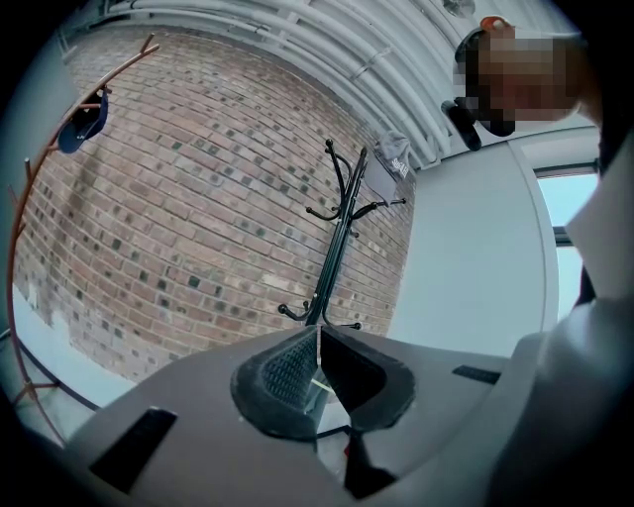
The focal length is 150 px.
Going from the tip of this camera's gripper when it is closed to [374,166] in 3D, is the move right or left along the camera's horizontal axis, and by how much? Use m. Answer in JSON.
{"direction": "right", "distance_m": 0.152}

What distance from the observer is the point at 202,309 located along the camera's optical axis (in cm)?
49.1

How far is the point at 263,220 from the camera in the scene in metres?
0.622

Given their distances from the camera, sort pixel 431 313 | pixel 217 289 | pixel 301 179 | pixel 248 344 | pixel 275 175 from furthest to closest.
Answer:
pixel 431 313
pixel 301 179
pixel 275 175
pixel 217 289
pixel 248 344

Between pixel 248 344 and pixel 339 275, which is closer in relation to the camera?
pixel 248 344

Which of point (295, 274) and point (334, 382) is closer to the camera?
point (334, 382)

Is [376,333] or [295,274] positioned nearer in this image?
[295,274]

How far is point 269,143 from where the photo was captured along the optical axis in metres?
0.627

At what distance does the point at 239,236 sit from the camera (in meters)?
0.573

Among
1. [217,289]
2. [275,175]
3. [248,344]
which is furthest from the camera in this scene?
[275,175]

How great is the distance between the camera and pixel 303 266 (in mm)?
720

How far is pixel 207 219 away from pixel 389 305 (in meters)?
1.295

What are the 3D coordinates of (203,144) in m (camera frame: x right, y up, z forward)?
(-0.498, 0.478, 0.473)

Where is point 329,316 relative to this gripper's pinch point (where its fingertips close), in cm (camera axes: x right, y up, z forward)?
(5.9, -30.2, 68.4)

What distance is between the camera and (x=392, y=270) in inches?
43.47

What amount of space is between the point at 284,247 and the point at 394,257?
2.934 feet

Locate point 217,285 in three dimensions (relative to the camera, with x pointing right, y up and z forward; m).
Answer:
(-0.399, -0.131, 0.526)

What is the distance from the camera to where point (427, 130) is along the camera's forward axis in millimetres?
966

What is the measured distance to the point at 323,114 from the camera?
0.793 meters

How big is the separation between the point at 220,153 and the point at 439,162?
5.648 feet

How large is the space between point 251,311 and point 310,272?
0.330m

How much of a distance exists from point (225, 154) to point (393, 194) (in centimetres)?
69.1

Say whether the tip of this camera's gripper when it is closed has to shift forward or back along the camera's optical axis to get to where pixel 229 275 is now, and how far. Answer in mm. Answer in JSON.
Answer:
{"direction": "forward", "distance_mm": 442}

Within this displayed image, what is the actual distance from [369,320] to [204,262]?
1032mm

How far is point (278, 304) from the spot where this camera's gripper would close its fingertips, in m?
0.603

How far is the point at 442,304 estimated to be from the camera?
2.876ft

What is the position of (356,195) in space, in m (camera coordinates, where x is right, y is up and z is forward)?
(0.137, 0.203, 0.499)
